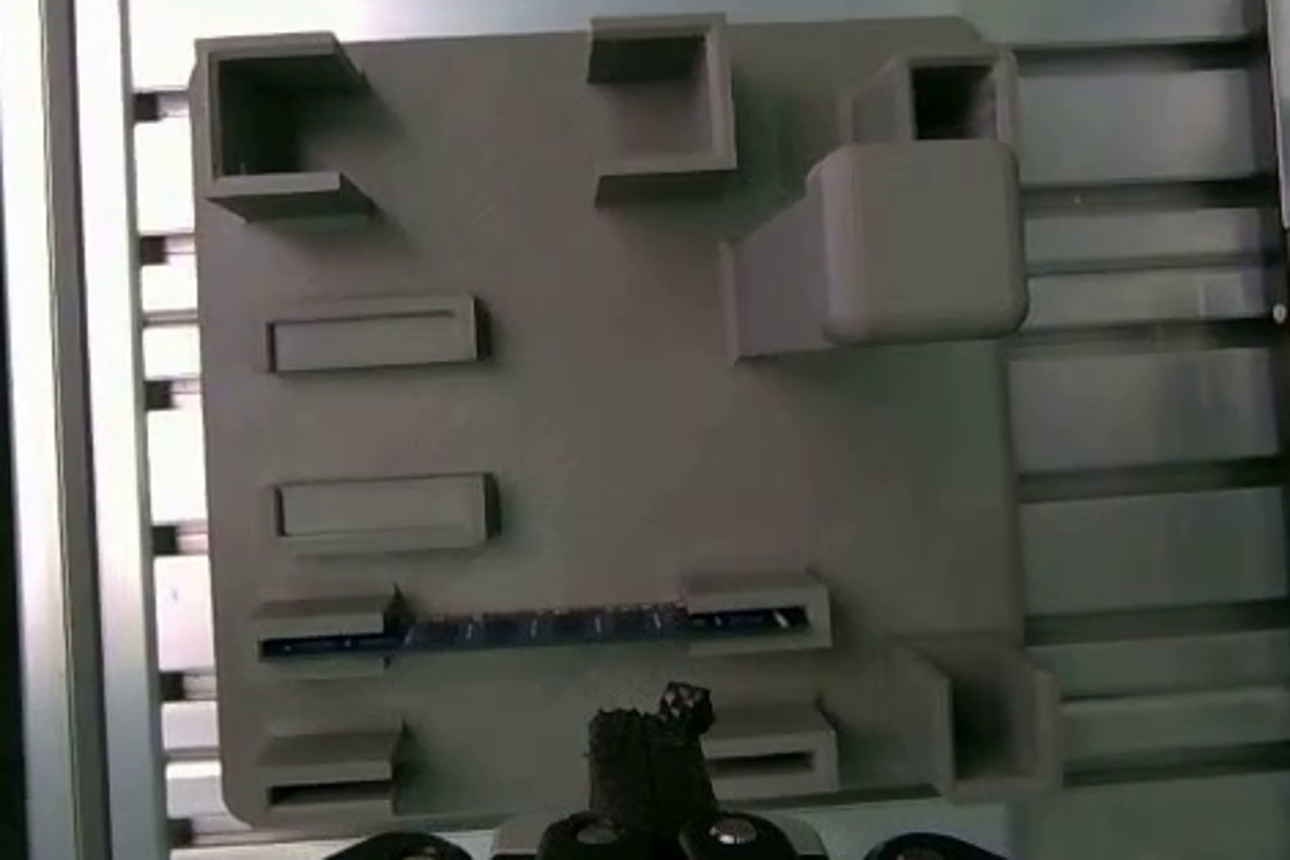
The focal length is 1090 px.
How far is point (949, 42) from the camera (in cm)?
29.8
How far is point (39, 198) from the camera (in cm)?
29.8
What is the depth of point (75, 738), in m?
0.295
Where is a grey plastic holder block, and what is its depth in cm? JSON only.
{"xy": [395, 330], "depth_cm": 28.2}
